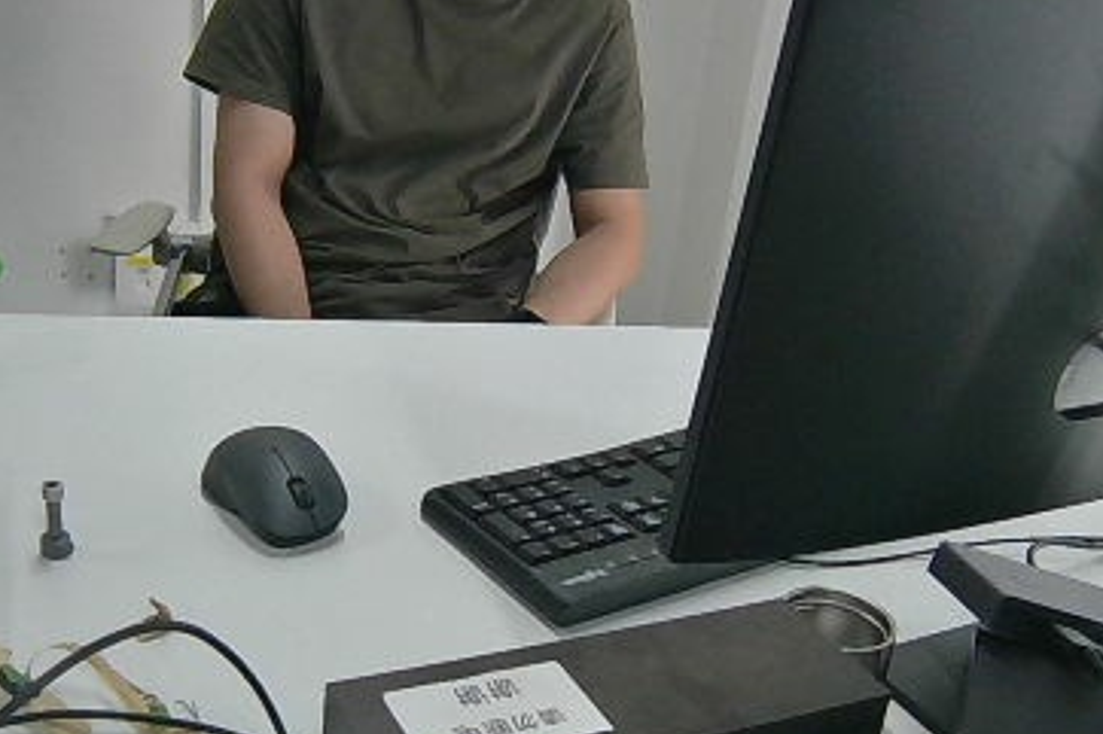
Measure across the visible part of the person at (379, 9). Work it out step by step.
True size ≈ 45.9 cm
Opposite edges: (214, 6), (629, 15)
Size in pixels = √((629 − 214)² + (15 − 6)²) = 415 px
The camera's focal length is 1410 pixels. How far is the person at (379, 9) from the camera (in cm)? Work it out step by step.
Depth = focal length × true size ÷ size in pixels = 1410 × 45.9 ÷ 415 = 155.9 cm
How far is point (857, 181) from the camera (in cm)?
48.0
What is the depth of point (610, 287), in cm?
157.5
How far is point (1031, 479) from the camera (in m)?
0.613
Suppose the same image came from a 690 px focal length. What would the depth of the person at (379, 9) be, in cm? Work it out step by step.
Depth = focal length × true size ÷ size in pixels = 690 × 45.9 ÷ 415 = 76.3 cm
